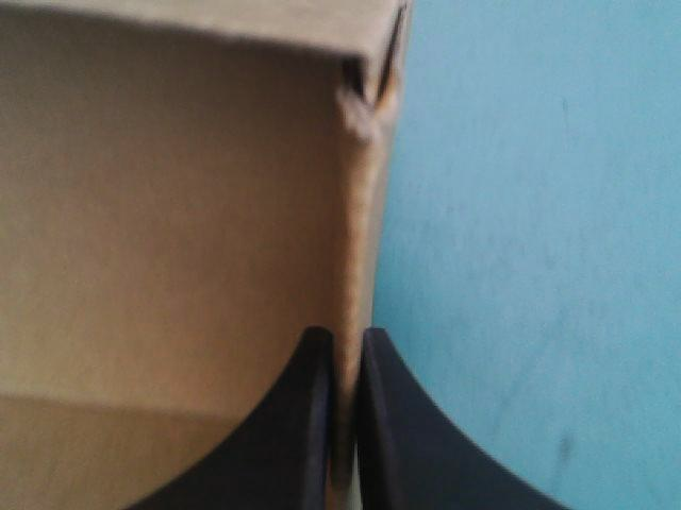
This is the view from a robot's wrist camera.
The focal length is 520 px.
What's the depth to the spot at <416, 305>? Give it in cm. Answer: 22.6cm
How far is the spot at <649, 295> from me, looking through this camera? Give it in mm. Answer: 222mm
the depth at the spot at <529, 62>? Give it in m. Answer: 0.225m
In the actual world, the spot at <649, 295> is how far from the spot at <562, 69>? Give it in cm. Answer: 10.2cm
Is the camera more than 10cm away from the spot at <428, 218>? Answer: Yes
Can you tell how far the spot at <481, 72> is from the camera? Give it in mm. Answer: 226mm
